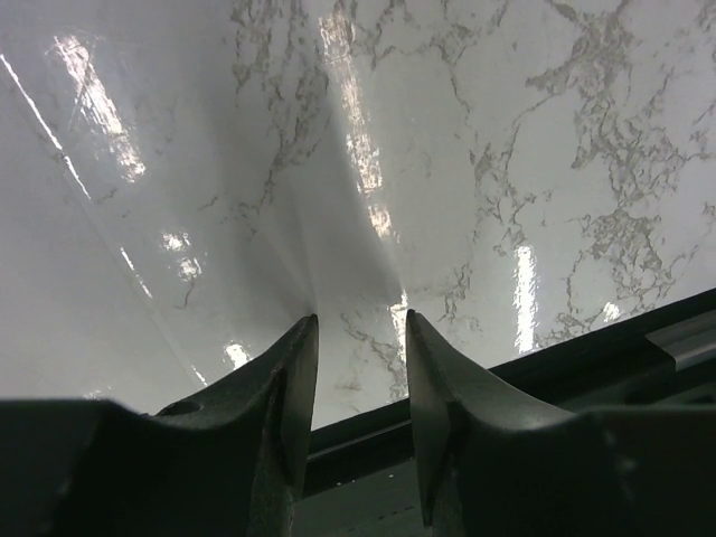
**Question:** Out of the surface at [473, 207] and the surface at [396, 44], which is closer in?
**Answer:** the surface at [396, 44]

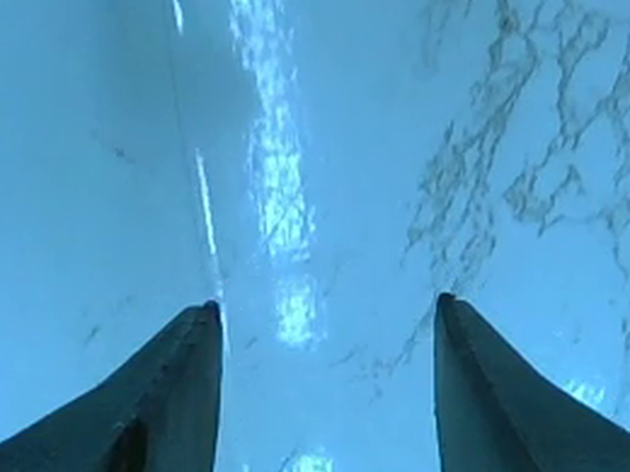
**Question:** Out of the surface at [71, 456] and the surface at [396, 134], which is closer in?
**Answer:** the surface at [71, 456]

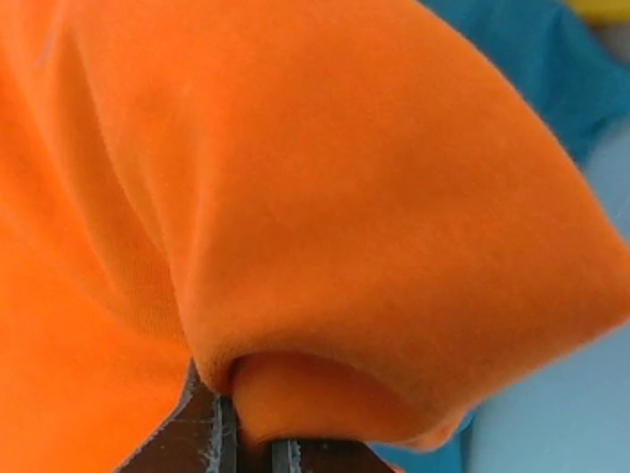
**Question:** Out of the surface at [13, 137] and the surface at [235, 101], which is closer in?
**Answer:** the surface at [235, 101]

